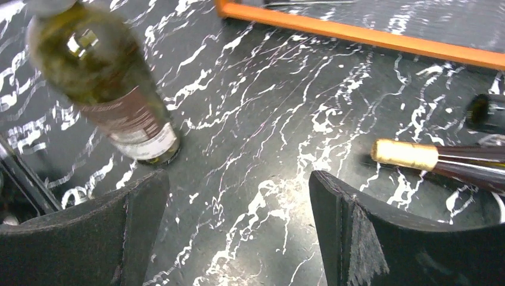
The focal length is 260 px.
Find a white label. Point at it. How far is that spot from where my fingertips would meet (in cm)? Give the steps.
Where the fingertips would meet: at (239, 176), depth: about 14.9 cm
White label: at (146, 150), depth: about 28.6 cm
Ahead = object depth - fingertip depth = 28.6 - 14.9 = 13.7 cm
Right of the fingertips: about -11.1 cm
Down from the fingertips: about -1.2 cm
Straight-line distance = sqrt(ahead^2 + right^2 + down^2) = sqrt(13.7^2 + (-11.1)^2 + (-1.2)^2) = 17.7 cm
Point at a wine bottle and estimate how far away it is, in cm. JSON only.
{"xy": [86, 56], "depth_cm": 17.2}
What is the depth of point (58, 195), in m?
0.360
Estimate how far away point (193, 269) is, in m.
0.314
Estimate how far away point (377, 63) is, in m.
0.375
